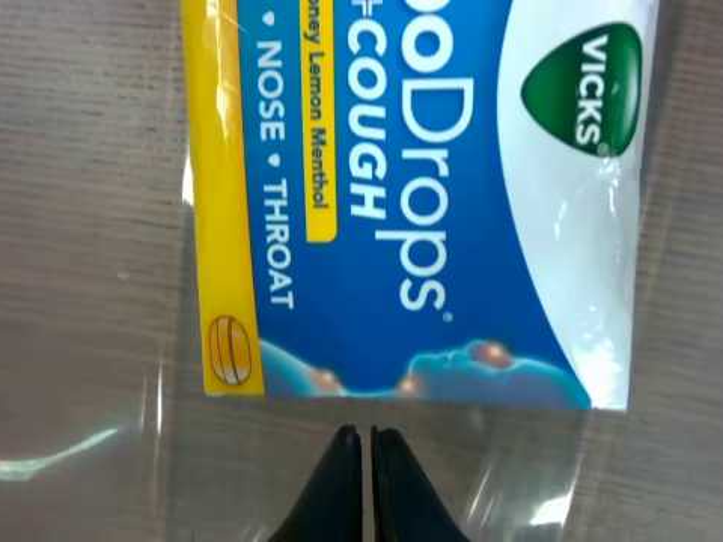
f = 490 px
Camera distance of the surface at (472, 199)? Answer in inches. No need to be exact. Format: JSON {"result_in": 3}
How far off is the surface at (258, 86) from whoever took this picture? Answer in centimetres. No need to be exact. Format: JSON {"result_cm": 8}
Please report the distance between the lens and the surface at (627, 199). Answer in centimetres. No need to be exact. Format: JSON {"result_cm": 8}
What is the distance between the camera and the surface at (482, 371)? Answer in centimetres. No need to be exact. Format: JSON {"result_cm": 8}
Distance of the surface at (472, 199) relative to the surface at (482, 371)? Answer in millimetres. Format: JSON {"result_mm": 30}
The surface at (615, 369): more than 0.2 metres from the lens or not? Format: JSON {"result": false}
